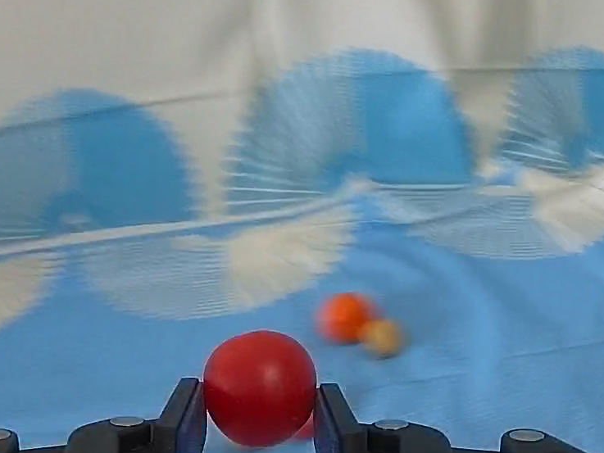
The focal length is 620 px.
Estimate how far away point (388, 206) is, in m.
0.58
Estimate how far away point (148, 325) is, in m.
0.50
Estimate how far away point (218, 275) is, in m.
0.54
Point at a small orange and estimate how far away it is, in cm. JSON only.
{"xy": [342, 319], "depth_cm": 43.4}
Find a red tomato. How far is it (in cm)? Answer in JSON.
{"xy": [260, 382], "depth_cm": 13.4}
